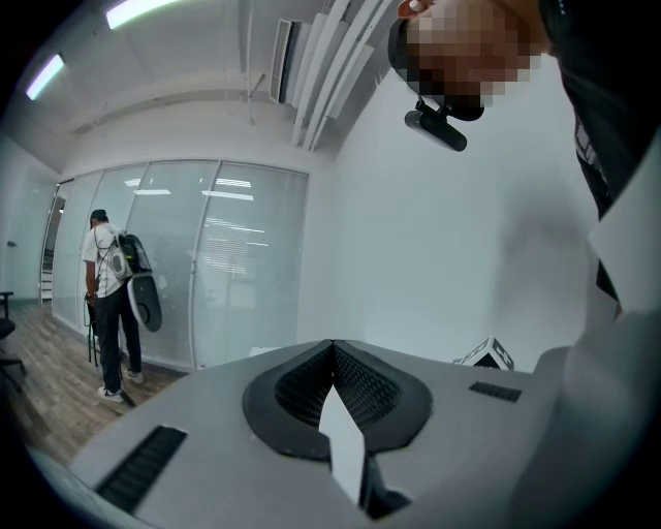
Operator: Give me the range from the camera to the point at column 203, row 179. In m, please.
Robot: Around 1.33 meters.
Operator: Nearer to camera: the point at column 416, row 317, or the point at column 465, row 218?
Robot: The point at column 465, row 218.
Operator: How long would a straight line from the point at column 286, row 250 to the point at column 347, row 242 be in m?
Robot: Around 0.69 meters.
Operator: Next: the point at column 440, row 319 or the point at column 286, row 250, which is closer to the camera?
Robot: The point at column 440, row 319.
